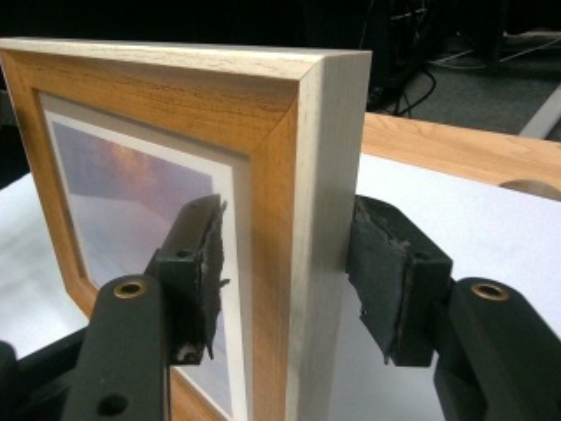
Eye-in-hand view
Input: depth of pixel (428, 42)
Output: 174.7 centimeters
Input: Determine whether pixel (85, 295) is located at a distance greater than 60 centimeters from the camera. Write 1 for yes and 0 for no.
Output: 0
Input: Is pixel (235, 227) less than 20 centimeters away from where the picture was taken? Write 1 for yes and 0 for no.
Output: 1
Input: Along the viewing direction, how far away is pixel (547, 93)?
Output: 145.5 centimeters
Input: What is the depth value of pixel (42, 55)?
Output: 16.8 centimeters
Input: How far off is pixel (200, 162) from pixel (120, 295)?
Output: 5.2 centimeters
